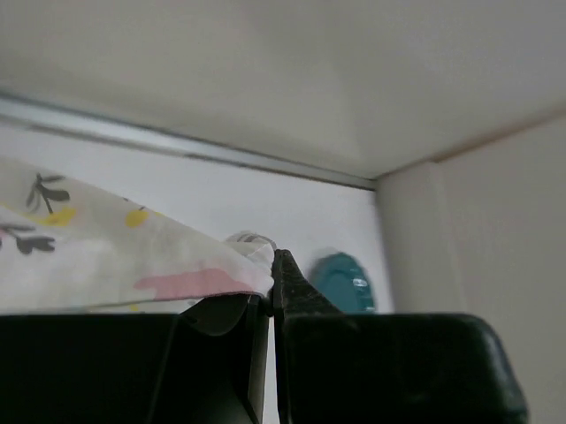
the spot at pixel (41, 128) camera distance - 0.369 m
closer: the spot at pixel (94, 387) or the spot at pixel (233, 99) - the spot at pixel (94, 387)
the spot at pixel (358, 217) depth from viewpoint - 0.808 m
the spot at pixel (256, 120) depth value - 0.501 m
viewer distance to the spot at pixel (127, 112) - 0.424 m
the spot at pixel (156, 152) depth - 0.469 m
